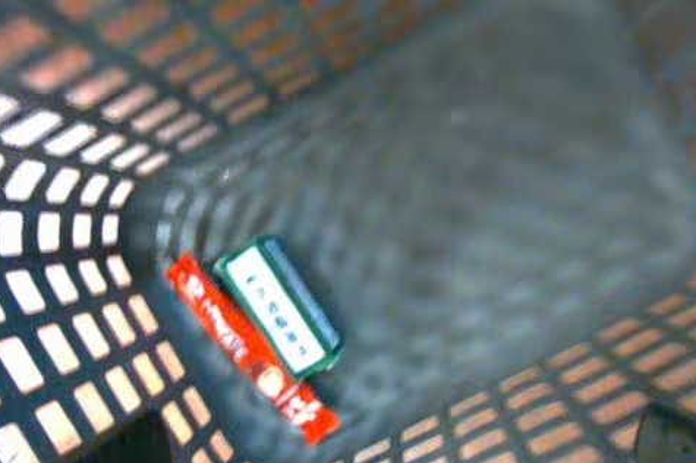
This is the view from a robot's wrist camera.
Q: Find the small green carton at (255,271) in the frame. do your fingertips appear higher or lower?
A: The fingertips are lower in the frame.
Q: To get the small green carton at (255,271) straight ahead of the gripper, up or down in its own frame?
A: You'd move down.
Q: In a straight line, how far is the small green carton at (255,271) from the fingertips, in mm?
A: About 230 millimetres straight-line.
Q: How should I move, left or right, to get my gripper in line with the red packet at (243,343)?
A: That's left.
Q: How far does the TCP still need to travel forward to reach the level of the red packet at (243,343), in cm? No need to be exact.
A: 20 centimetres.
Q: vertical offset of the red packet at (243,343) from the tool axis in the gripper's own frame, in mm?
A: Go 118 millimetres down.
